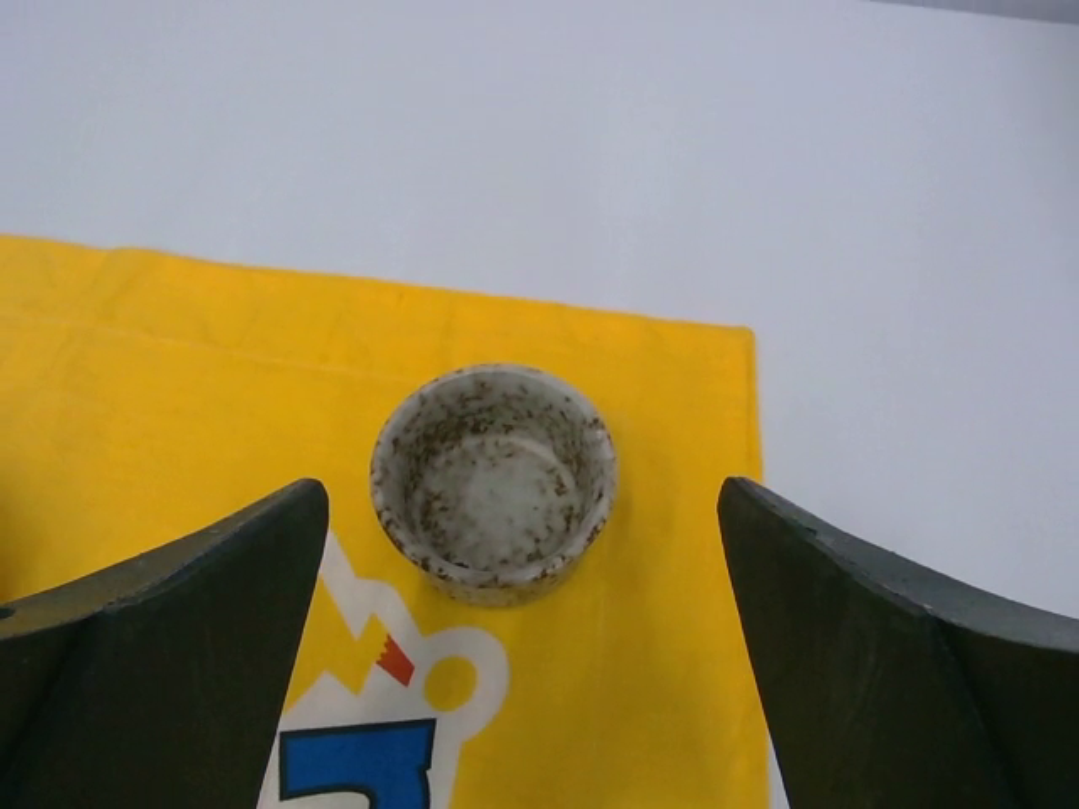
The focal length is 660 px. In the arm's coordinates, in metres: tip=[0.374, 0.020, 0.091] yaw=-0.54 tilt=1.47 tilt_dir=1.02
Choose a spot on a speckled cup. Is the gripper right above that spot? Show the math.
Speckled cup: at (493, 481)
Where the gripper would land: (521, 561)
Error right in the picture ~ -0.009 m
Error up in the picture ~ 0.041 m
Picture right, in the arm's axes = (cos(yaw), sin(yaw)) = (cos(-0.54), sin(-0.54)) = (0.858, -0.514)
Picture up, in the arm's axes = (-sin(yaw), cos(yaw)) = (0.514, 0.858)
Move = error right * picture right + error up * picture up = -0.009 * (0.858, -0.514) + 0.041 * (0.514, 0.858) = (0.013, 0.040) m
Target = tip + move = (0.374, 0.020) + (0.013, 0.040) = (0.387, 0.060) m
Distance to move = sqrt(0.013**2 + 0.040**2) = 0.042 m
Lined up (within 0.02 m)? 0.042 >= 0.02, so no
